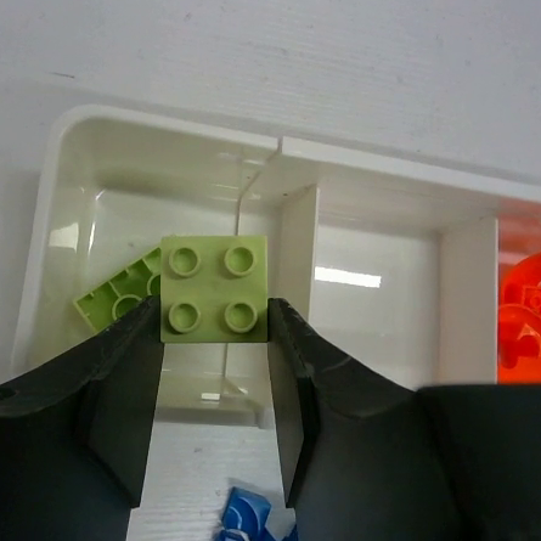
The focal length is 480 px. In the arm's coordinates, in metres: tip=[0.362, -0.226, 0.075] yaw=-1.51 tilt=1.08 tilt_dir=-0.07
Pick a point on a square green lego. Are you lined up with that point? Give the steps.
Square green lego: pixel (215, 288)
Where the gripper would land if lowered vertically: (222, 307)
Offset right in the image ≈ -0.004 m
Offset up in the image ≈ 0.005 m
Image right, in the arm's axes = (cos(yaw), sin(yaw)) = (cos(-1.51), sin(-1.51)) = (0.061, -0.998)
Image up, in the arm's axes = (-sin(yaw), cos(yaw)) = (0.998, 0.061)
Move = offset right × image right + offset up × image up = -0.004 × (0.061, -0.998) + 0.005 × (0.998, 0.061) = (0.005, 0.004) m
Goal = tip + move = (0.362, -0.226) + (0.005, 0.004) = (0.367, -0.222) m
Distance to move = √(0.005² + 0.004²) = 0.006 m
Lined up (within 0.02 m)? 0.006 < 0.02, so yes
